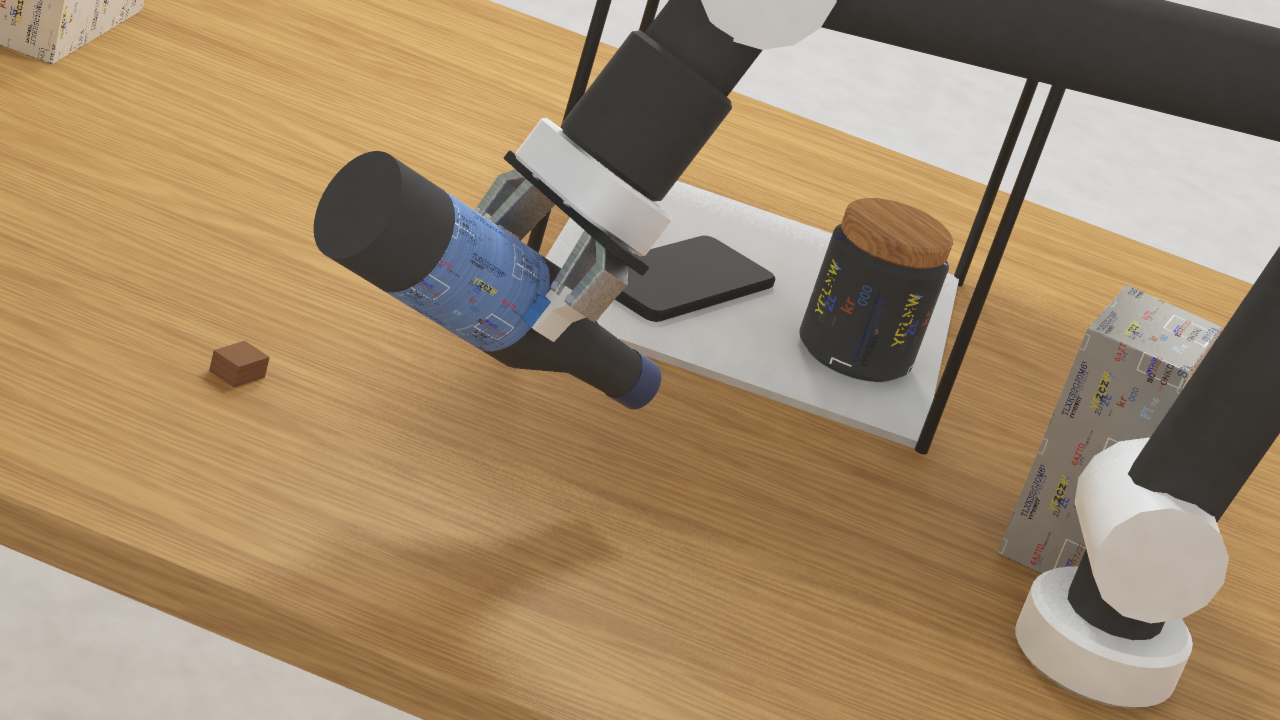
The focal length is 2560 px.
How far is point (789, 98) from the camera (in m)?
4.15
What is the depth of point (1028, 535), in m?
1.52
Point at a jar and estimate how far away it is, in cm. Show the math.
Location: (876, 290)
Endpoints: (847, 375), (906, 205)
Size in pixels = sqrt((906 - 847)^2 + (375 - 205)^2) = 180 px
Physical size: about 11.9 cm
Distance = focal length * physical size / size in pixels = 2560 * 11.9 / 180 = 169.2 cm
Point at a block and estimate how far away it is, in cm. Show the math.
Location: (239, 364)
Endpoints: (212, 372), (265, 355)
Size in pixels = sqrt((265 - 212)^2 + (372 - 355)^2) = 56 px
Physical size: about 3.2 cm
Distance = focal length * physical size / size in pixels = 2560 * 3.2 / 56 = 146.3 cm
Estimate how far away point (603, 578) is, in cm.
138.5
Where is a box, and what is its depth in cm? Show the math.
Location: (1102, 414)
Endpoints: (1013, 560), (1170, 304)
Size in pixels = sqrt((1170 - 1013)^2 + (560 - 304)^2) = 300 px
Physical size: about 17.8 cm
Distance = focal length * physical size / size in pixels = 2560 * 17.8 / 300 = 151.9 cm
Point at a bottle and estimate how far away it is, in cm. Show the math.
Location: (465, 275)
Endpoints: (462, 338), (520, 242)
Size in pixels = sqrt((520 - 462)^2 + (338 - 242)^2) = 112 px
Physical size: about 5.8 cm
Distance = focal length * physical size / size in pixels = 2560 * 5.8 / 112 = 132.6 cm
